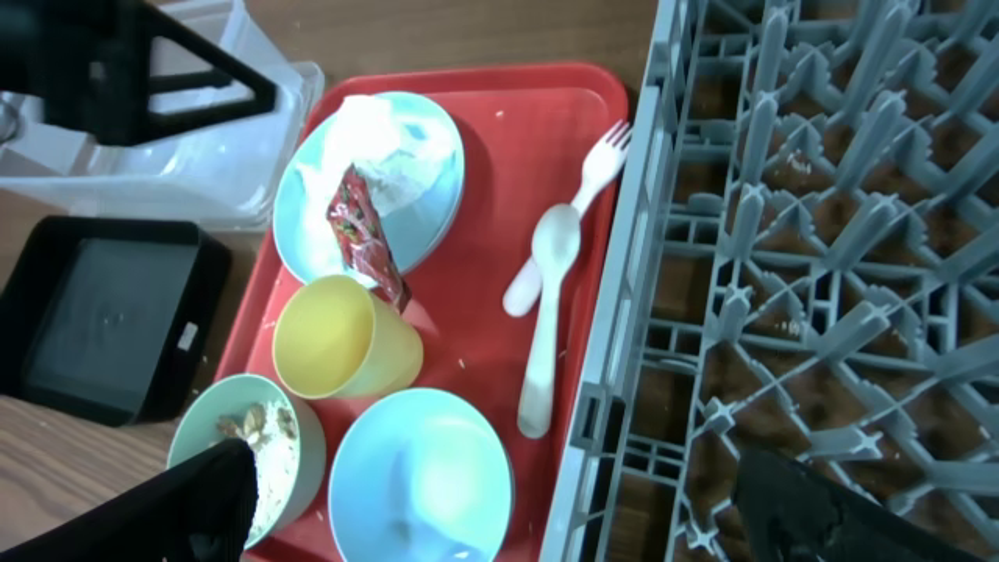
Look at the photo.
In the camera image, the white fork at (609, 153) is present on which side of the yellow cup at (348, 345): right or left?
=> right
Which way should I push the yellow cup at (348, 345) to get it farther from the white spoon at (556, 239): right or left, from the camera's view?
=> left
